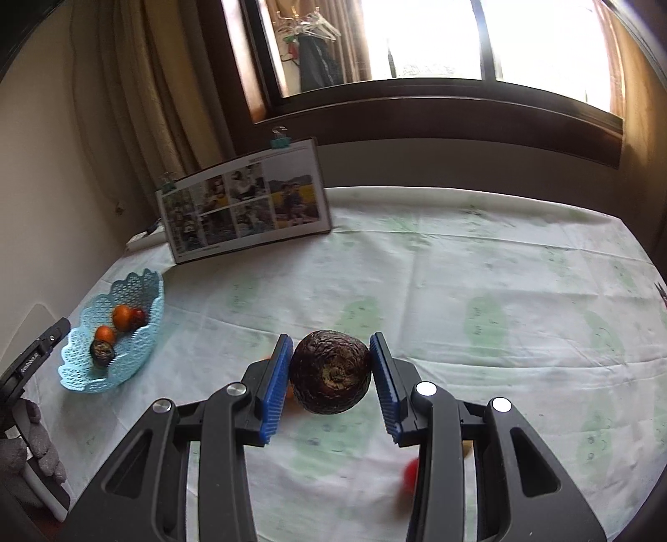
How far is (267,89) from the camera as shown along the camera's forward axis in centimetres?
69.2

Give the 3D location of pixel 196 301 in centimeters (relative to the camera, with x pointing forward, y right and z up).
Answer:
(31.2, -18.4, -3.6)

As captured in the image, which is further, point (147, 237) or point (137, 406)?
point (147, 237)

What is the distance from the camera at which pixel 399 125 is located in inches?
22.40

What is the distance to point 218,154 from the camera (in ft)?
2.407

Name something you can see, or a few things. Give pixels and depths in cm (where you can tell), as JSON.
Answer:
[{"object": "basket", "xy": [79, 375]}, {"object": "red fruit", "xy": [411, 473], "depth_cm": 11.3}]

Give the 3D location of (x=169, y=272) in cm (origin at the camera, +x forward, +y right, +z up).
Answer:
(39.6, -29.4, 0.5)

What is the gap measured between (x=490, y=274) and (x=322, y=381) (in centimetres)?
23.3

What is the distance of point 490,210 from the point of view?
33.5 cm

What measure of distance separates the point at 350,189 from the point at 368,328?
276mm

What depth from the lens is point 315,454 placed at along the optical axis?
15.0 centimetres

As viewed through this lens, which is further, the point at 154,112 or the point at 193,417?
the point at 154,112

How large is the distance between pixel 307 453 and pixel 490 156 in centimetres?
70.6

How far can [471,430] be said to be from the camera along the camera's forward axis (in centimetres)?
6.1

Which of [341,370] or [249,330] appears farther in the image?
[249,330]

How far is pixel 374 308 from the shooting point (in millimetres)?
248

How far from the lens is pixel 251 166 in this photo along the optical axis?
0.343 metres

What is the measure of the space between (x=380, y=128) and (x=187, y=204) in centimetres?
51.1
